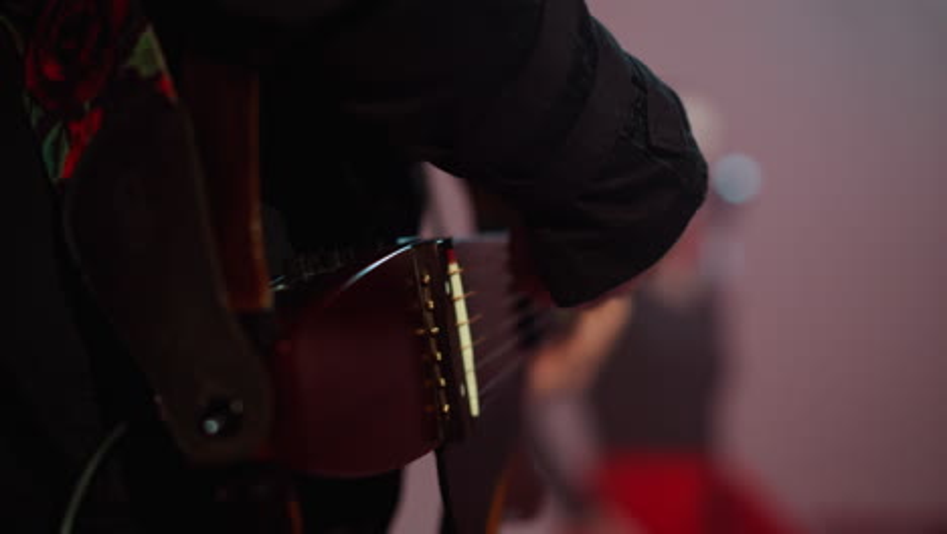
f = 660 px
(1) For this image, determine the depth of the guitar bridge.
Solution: About 29 cm from the camera.
